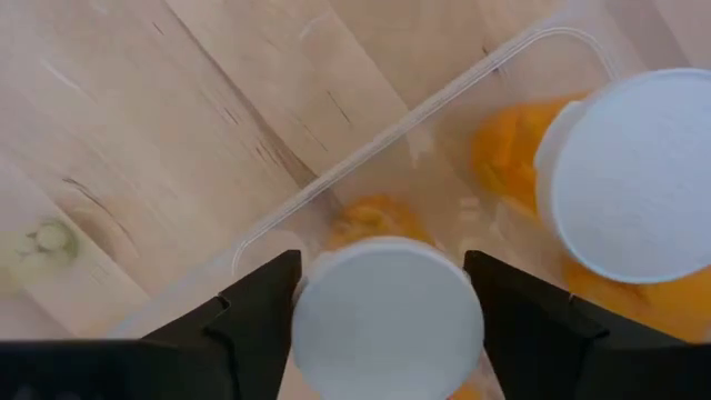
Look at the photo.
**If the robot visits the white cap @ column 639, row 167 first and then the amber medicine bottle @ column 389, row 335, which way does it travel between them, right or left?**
left

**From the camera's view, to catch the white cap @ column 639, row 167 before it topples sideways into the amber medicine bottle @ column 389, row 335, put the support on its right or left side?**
left

